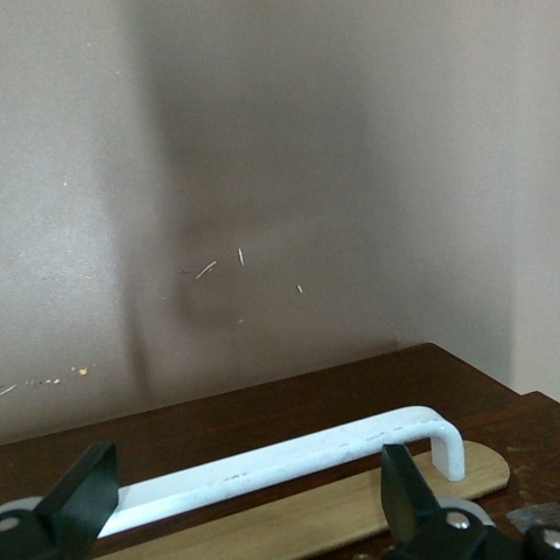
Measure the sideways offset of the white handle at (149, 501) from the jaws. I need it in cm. The lateral shift required before the jaws line up with the white handle at (149, 501) is 3.1 cm left.
